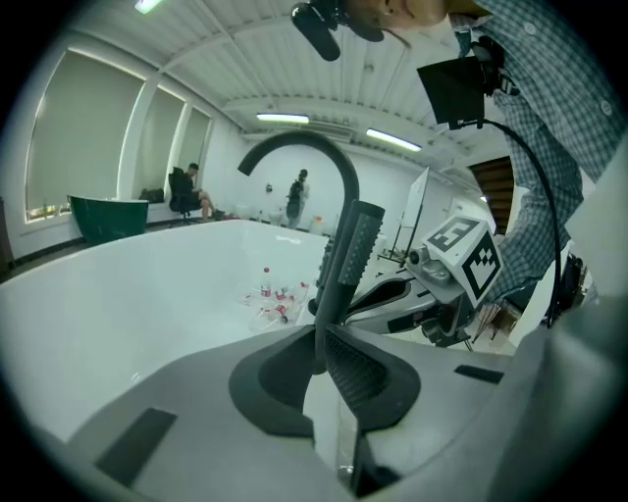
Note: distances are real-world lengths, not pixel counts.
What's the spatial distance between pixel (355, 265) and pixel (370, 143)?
About 15.6 ft.
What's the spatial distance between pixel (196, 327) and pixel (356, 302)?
About 2.7 ft.
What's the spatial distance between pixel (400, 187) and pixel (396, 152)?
About 3.3 ft.
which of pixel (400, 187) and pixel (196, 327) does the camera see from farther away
Pixel (400, 187) is more distant.
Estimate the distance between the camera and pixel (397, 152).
About 11.2 ft.
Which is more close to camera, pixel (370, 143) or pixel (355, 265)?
That would be pixel (355, 265).
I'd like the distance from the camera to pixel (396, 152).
About 11.2 ft from the camera.
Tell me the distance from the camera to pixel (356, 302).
It's 0.6 ft away.
